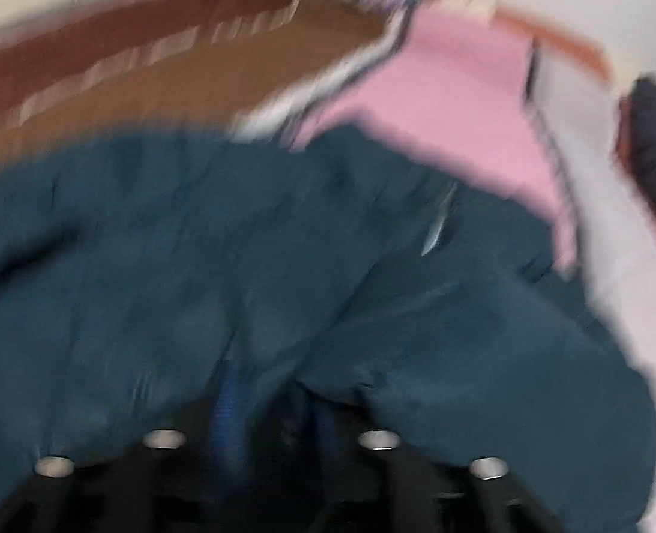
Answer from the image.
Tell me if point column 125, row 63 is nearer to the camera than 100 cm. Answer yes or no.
Yes
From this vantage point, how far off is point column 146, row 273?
Roughly 17.8 cm.
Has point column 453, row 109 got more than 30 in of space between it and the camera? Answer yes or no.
No
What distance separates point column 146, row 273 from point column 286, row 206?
Roughly 10.3 cm in a straight line.
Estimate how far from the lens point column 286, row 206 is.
24.0 cm from the camera.
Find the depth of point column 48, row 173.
Roughly 19.6 cm.
